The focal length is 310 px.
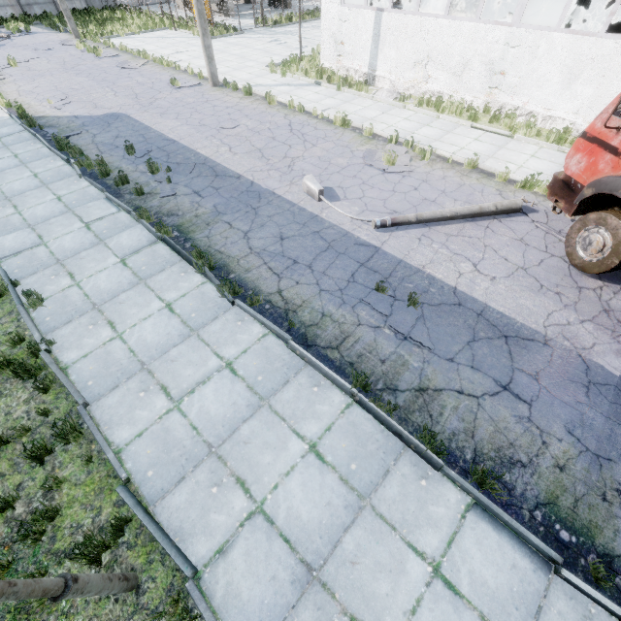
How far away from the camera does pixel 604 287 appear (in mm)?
6574

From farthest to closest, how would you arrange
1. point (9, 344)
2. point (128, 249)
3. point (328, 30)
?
1. point (328, 30)
2. point (128, 249)
3. point (9, 344)

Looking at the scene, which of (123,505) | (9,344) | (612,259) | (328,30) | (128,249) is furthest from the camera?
(328,30)

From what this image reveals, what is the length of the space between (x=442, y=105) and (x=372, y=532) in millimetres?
15466

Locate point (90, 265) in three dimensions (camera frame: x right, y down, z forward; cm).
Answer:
(-501, -103, 707)

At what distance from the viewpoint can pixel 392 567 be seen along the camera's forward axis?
366 centimetres

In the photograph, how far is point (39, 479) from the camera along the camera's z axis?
4.27 m

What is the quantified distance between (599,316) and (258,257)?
7079 mm

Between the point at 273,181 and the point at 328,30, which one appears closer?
the point at 273,181

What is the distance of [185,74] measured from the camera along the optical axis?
17047 mm

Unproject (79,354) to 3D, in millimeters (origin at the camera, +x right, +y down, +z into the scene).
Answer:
(-4137, 789, 5551)

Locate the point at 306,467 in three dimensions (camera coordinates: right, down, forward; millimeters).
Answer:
(-61, 2200, 4359)

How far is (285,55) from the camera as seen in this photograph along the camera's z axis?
64.2 feet

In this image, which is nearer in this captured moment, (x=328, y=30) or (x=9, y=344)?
(x=9, y=344)

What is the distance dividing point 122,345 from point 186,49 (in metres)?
24.3

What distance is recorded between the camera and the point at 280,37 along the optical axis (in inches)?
919

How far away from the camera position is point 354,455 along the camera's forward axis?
14.6ft

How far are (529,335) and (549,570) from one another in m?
3.61

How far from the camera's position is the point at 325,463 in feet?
14.4

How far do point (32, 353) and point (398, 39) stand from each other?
17.6 metres

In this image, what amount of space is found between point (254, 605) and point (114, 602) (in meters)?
1.57

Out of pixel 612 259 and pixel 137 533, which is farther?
pixel 612 259

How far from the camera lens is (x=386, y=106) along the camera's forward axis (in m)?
13.7
